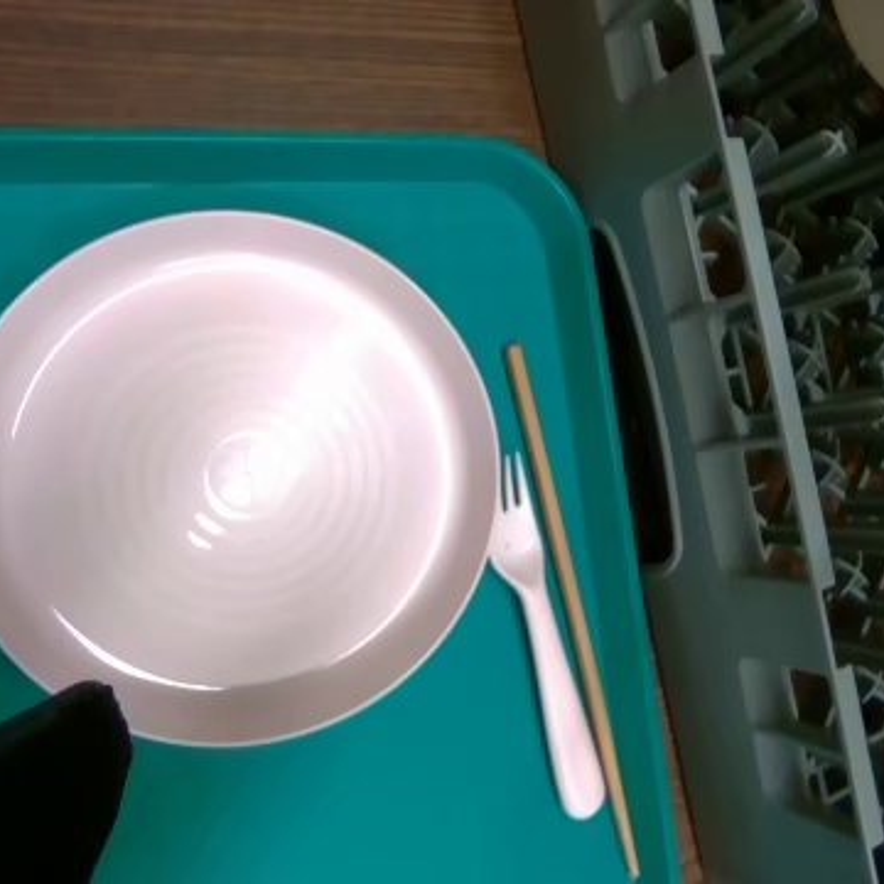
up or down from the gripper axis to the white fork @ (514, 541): down
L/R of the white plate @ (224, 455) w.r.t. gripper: left
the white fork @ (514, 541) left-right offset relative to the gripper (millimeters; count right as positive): +3
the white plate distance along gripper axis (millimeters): 188
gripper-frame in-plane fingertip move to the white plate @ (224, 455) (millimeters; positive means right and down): [-103, +59]
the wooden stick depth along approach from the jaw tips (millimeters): 250
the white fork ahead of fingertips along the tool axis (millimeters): 208
